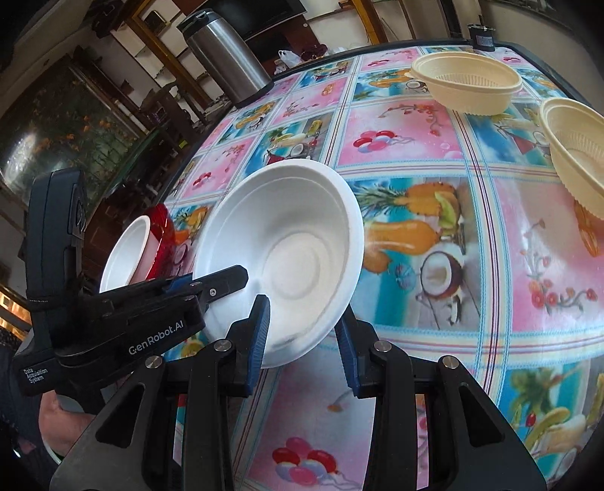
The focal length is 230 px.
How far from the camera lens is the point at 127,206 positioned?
1.63 metres

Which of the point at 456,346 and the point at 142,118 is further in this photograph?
the point at 142,118

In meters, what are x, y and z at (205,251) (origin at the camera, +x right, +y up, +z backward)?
(-0.072, -0.004, -0.170)

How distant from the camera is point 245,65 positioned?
43.0 cm

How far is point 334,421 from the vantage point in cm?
11.4

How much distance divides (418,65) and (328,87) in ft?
0.64

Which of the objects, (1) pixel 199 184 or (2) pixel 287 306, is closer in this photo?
(2) pixel 287 306

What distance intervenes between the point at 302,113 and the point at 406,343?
0.34 m

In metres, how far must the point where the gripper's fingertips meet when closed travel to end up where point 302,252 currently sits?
0.05

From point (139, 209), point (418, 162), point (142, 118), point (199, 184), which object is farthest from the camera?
point (142, 118)

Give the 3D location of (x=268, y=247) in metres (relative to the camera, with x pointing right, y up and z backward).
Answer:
(-0.025, 0.000, -0.184)

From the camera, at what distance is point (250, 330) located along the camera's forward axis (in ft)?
0.30

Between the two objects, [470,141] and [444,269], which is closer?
[444,269]

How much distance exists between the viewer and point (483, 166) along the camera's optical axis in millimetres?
144

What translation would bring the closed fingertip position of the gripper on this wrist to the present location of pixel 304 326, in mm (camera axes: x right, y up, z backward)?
(2, -12, -8)

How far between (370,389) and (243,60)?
634mm

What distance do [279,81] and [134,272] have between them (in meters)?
0.57

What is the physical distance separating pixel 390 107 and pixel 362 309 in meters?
0.24

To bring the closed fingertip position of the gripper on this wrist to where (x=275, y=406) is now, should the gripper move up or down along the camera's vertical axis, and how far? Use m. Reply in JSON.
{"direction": "down", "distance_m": 0.074}

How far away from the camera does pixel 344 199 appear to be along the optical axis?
116 mm

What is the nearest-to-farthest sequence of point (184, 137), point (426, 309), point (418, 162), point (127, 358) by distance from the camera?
point (127, 358), point (426, 309), point (418, 162), point (184, 137)

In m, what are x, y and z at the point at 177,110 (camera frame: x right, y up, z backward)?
(-0.762, 0.860, -1.132)

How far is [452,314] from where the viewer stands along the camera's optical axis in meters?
0.12

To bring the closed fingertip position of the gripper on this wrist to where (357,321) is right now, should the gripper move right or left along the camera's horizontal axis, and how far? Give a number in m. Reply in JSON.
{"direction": "right", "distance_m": 0.024}

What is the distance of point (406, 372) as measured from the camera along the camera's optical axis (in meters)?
0.06

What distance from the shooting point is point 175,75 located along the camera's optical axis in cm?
197.5

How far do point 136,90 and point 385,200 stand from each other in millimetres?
3976
